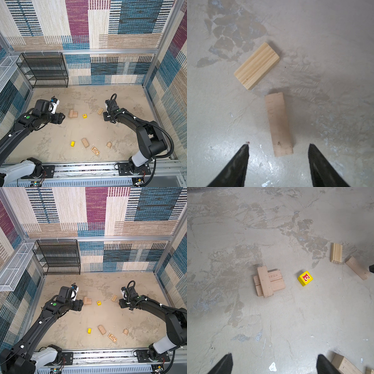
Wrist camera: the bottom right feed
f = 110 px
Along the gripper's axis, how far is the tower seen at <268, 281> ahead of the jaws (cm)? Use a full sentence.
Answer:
The forward offset of the tower seen at <268, 281> from the gripper's fingertips along the gripper's pointing direction is 19.5 cm.
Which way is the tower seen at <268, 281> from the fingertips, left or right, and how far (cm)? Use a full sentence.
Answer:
The lateral shift required before the jaws line up with the tower seen at <268, 281> is 1.3 cm left.
